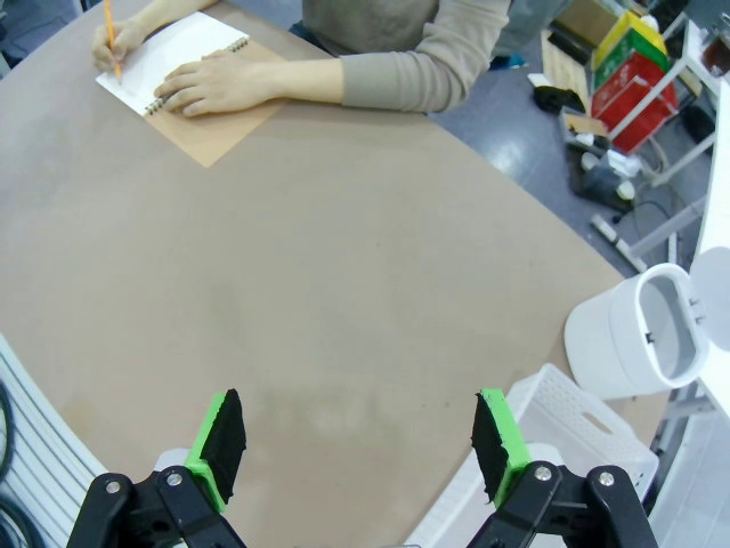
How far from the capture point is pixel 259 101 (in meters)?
0.486

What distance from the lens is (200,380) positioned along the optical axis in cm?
39.5

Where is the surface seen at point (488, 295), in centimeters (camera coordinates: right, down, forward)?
(14.6, 1.2, 47.7)

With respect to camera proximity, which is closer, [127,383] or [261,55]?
[127,383]

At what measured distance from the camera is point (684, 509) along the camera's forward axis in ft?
3.561

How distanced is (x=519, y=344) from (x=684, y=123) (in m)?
2.915

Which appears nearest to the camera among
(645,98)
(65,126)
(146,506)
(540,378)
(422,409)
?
(146,506)

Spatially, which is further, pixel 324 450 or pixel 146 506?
pixel 324 450

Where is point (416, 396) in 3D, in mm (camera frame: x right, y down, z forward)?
(54, 118, 426)

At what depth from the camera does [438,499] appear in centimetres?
39.1

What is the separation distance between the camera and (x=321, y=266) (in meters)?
0.454

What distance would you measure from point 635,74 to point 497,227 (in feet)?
5.820

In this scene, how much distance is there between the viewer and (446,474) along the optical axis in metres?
0.405

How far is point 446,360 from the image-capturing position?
0.444 metres

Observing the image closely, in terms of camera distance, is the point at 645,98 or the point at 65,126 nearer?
the point at 65,126

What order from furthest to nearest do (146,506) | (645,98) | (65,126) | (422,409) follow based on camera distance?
(645,98) → (65,126) → (422,409) → (146,506)

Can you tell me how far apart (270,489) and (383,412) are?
0.463 feet

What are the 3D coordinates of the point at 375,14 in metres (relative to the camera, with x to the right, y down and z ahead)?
(0.017, -0.455, 0.593)

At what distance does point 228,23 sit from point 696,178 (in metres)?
2.761

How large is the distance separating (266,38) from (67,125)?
33.0 centimetres

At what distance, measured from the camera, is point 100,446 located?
0.353m

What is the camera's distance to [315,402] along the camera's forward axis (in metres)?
0.408

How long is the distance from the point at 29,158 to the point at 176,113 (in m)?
0.239
